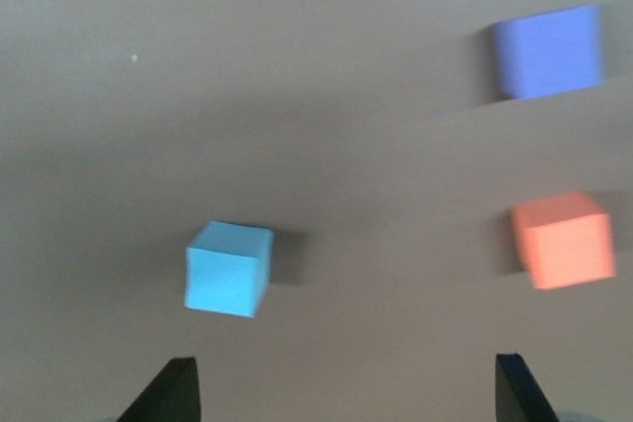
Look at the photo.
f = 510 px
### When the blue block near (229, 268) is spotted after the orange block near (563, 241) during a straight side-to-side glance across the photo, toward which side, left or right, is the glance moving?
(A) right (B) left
B

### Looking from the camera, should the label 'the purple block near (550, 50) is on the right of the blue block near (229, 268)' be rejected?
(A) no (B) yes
A

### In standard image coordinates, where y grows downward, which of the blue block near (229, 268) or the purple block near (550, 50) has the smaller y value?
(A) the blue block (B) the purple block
B

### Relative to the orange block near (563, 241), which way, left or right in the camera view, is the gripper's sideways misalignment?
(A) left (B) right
A

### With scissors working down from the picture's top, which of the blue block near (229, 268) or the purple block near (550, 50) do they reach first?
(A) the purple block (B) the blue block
A

